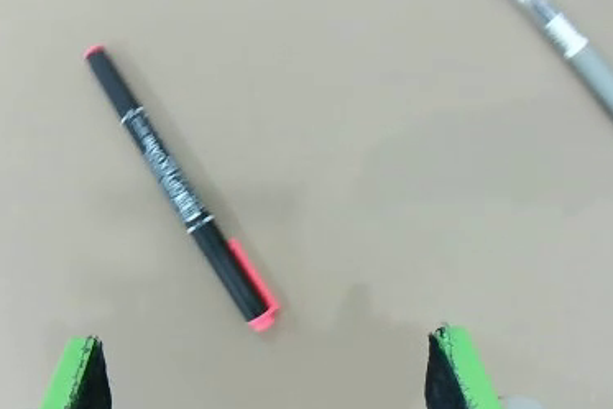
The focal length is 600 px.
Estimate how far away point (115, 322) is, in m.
0.242
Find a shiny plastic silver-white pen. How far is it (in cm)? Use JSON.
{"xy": [530, 9], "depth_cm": 21.8}
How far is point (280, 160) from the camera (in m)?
0.234
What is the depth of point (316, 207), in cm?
23.3
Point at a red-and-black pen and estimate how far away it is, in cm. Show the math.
Pixel: (179, 188)
Edge pixels: (89, 48), (270, 326)
Apparent size = √((270 - 89)² + (326 - 48)²) = 332 px
Real size ≈ 13.4 cm
Depth = focal length · real size / apparent size = 600 · 13.4 / 332 = 24.2 cm
